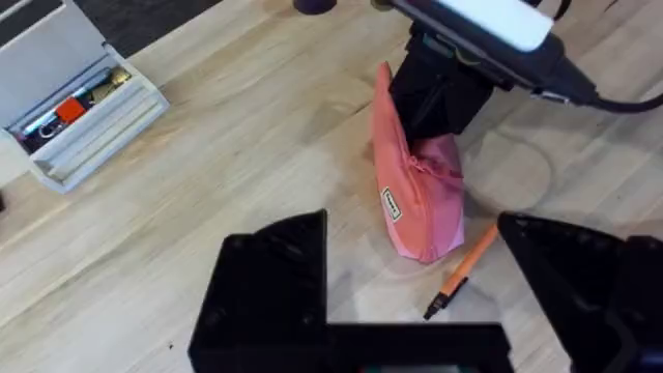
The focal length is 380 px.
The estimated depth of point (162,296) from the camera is 43.3 centimetres.
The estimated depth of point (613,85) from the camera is 49.1 centimetres.
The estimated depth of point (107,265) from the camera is 45.4 centimetres.
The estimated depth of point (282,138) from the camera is 50.4 centimetres.
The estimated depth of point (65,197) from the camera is 49.8 centimetres.
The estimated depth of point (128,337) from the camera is 41.8 centimetres.
